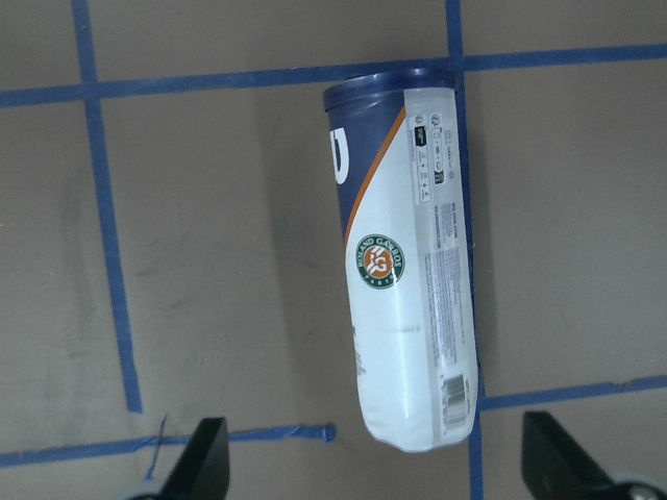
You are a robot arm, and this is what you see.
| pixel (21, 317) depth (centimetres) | 32.1 |
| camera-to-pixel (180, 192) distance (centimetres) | 31.7 |
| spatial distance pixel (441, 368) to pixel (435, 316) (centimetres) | 3.1 |
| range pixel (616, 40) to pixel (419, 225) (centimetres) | 20.6 |
